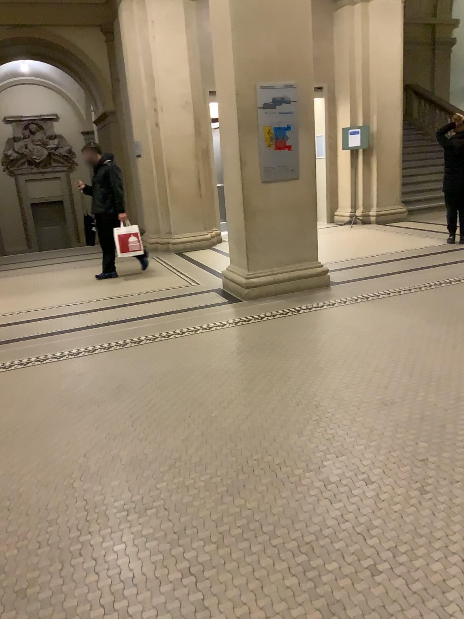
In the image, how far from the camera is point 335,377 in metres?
3.28

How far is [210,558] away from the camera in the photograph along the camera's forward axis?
187 cm

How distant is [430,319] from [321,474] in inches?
91.2

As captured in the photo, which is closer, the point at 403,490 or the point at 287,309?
the point at 403,490

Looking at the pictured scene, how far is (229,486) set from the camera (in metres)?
2.28

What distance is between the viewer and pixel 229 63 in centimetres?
480

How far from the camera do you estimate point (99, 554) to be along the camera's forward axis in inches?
75.9

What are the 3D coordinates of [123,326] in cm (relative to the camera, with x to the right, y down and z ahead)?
(-99, 22, 472)

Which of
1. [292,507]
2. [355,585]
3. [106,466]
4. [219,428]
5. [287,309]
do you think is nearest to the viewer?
[355,585]

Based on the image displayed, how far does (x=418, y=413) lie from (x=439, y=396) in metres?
0.25

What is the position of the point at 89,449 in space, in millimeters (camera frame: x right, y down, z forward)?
(-736, 764, 2662)

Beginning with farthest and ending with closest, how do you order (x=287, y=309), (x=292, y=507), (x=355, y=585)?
(x=287, y=309) → (x=292, y=507) → (x=355, y=585)

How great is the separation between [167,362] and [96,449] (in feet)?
3.88

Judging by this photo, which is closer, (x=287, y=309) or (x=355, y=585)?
(x=355, y=585)

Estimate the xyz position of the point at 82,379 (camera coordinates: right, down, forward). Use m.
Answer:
(-1.04, 0.54, 3.59)

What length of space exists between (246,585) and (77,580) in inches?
23.7

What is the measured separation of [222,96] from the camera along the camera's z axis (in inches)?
192

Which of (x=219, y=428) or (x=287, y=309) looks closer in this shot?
(x=219, y=428)

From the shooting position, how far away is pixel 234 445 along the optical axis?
2.61 metres

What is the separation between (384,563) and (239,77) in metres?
4.38

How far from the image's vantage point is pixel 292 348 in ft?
12.6

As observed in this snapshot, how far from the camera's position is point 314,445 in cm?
254

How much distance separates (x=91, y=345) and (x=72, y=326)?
2.08 ft
